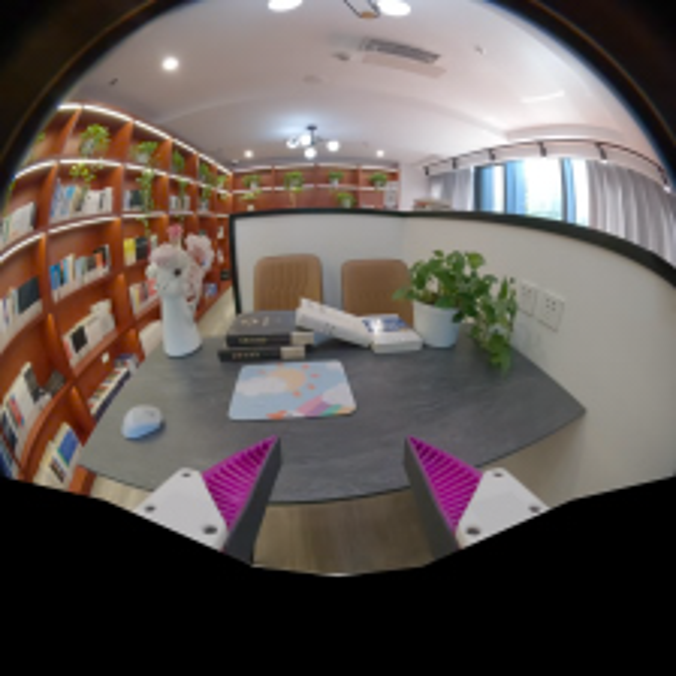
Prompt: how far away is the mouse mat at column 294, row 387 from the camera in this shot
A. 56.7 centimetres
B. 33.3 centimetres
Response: A

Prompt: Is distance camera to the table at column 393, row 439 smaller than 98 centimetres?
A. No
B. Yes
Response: B

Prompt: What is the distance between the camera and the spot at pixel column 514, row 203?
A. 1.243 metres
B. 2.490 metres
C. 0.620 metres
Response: B

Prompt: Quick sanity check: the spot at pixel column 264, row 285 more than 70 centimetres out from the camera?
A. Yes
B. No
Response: A

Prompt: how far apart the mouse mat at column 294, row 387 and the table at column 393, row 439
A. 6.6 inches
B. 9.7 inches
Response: B

